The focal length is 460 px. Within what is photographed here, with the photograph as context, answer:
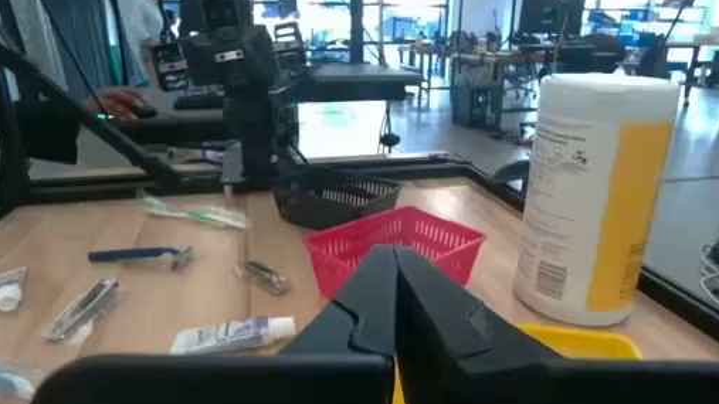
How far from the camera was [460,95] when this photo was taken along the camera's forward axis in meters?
4.951

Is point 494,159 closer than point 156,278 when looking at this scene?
No

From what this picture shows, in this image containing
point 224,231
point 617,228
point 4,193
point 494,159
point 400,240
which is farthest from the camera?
point 494,159

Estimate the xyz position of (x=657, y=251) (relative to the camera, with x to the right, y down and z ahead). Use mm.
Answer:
(1574, 261, 2435)

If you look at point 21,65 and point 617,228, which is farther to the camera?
point 21,65

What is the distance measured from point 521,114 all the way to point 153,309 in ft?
15.631

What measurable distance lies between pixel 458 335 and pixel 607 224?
36.3 centimetres

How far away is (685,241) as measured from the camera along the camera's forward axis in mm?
2555

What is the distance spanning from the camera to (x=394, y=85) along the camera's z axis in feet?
3.814

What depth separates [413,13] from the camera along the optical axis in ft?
16.090

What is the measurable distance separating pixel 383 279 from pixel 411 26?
5.260 metres

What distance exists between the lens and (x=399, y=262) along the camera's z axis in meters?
0.094

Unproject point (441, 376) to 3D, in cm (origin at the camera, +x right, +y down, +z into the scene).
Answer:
(1.2, 2.5, 6.6)

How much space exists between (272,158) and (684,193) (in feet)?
11.580

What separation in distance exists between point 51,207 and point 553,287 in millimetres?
680

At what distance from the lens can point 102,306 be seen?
42.8cm

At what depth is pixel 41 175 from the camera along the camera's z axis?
2.412 feet

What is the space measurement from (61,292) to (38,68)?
357 mm

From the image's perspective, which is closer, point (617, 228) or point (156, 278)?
point (617, 228)

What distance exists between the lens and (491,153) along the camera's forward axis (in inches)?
151.00

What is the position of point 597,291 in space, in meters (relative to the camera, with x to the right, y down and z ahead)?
(0.204, 0.076, 0.397)

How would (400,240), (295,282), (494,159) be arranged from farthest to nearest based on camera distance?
(494,159) → (400,240) → (295,282)

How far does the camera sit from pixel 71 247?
1.788 ft
